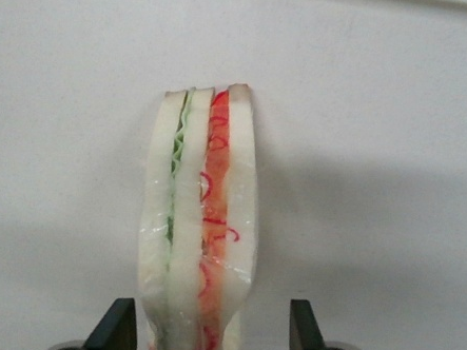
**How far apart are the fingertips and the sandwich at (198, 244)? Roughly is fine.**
0.03m away.

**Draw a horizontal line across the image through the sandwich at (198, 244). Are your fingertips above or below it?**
In the image, the fingertips are below the sandwich at (198, 244).

